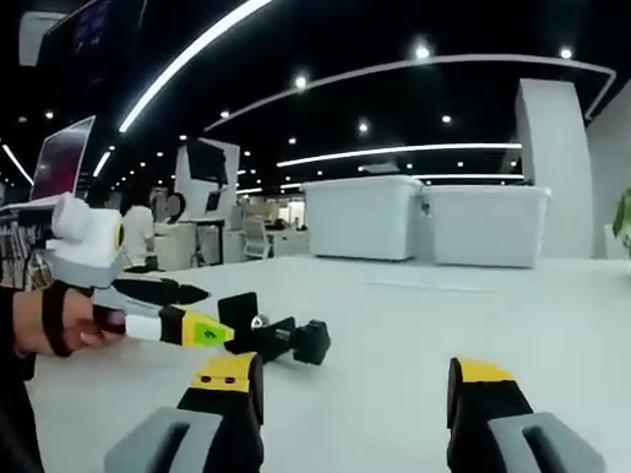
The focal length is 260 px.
**How much is the distance from the spot at pixel 293,173 to the spot at pixel 342,354?
1) 515.9 cm
2) 247.5 cm**
1

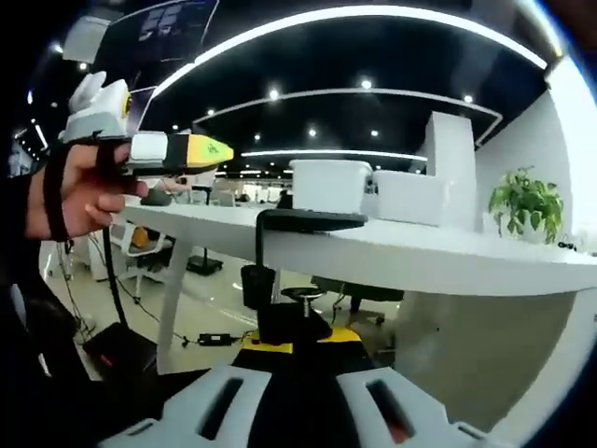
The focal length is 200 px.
**How much is the distance from the spot at pixel 448,146 to the spot at pixel 333,342?
1) 684.1 cm
2) 337.0 cm**
2

